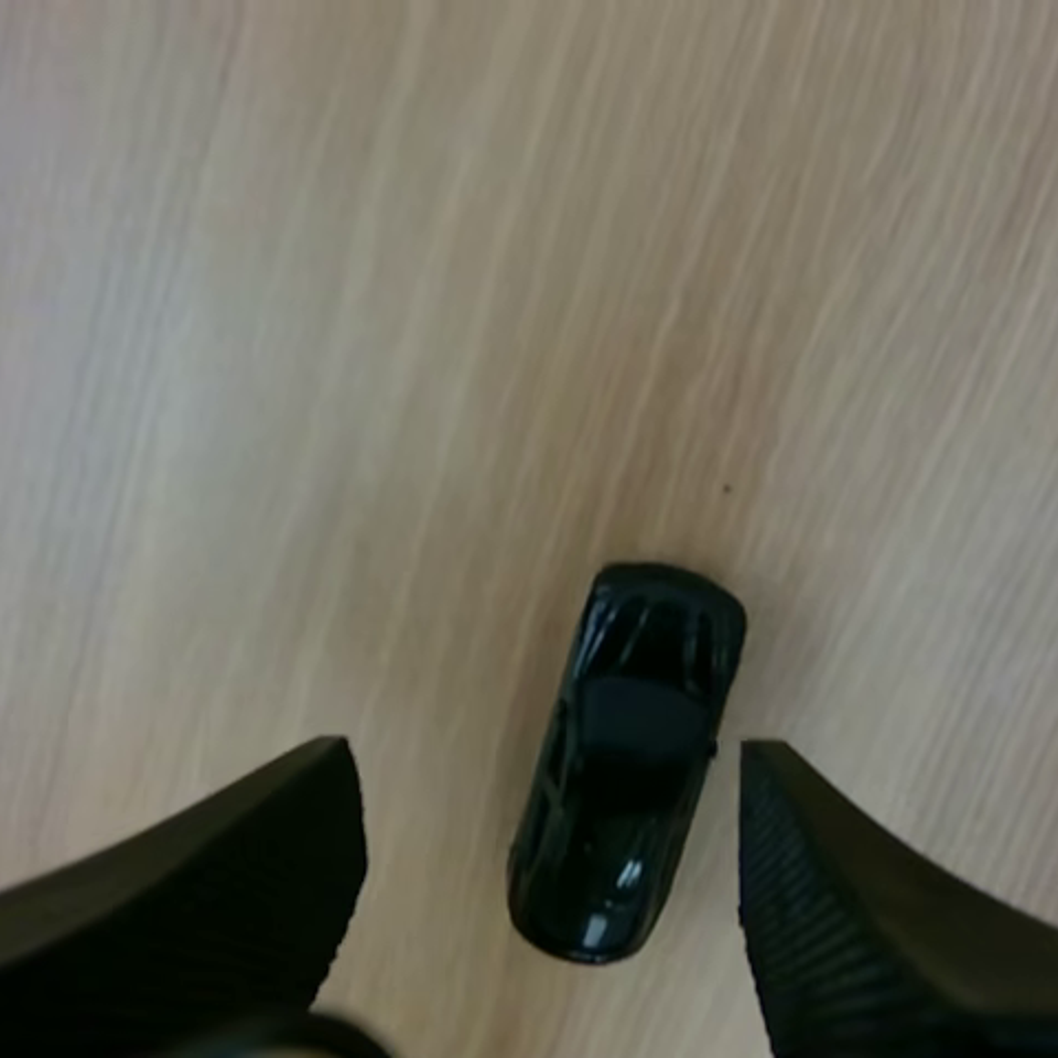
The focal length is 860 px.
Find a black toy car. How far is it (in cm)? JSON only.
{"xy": [624, 759], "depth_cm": 13.6}
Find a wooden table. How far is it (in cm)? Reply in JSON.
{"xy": [992, 329], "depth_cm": 14.4}
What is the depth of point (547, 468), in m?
0.149
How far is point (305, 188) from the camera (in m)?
0.142
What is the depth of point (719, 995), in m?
0.166
